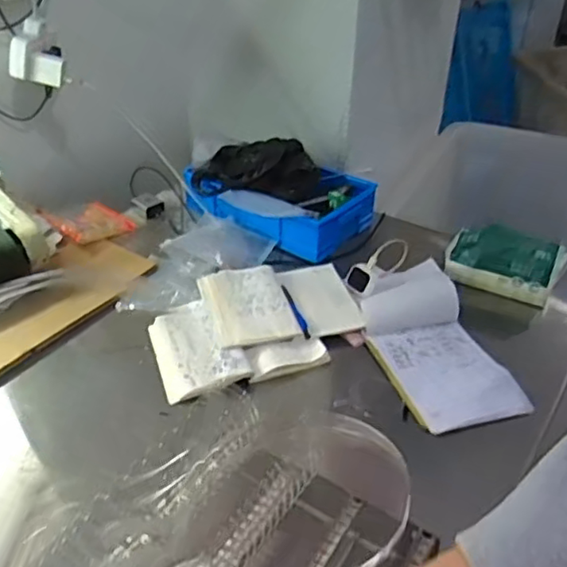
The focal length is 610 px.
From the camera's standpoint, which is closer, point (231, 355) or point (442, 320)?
point (231, 355)

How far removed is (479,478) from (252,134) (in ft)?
3.65

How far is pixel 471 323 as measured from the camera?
110.2 cm

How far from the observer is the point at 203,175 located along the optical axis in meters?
1.18

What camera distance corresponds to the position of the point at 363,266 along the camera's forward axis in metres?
1.04

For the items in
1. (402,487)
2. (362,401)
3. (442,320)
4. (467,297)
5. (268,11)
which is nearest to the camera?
(402,487)

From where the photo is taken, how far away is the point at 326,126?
161.2 centimetres

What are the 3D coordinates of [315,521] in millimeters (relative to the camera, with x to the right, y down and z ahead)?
(36, 287, 786)

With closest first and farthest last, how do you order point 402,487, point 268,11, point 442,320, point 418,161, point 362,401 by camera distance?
point 402,487, point 362,401, point 442,320, point 268,11, point 418,161

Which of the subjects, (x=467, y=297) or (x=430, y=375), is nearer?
(x=430, y=375)

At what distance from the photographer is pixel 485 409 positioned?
830mm

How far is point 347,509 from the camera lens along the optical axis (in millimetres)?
727

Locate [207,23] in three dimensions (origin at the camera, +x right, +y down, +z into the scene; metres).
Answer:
(-0.168, -0.583, 1.312)

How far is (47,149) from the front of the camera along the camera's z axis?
125.3cm

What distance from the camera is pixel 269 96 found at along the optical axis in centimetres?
153.3

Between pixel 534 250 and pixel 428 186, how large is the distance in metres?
1.01

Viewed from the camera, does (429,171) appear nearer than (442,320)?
No

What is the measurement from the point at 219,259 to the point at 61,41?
2.227 feet

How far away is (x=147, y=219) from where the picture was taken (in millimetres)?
1198

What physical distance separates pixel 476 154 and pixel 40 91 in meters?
1.36

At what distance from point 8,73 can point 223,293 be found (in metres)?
0.58

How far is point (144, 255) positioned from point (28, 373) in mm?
306

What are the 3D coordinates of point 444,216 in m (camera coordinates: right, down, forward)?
(0.515, -0.220, 2.025)
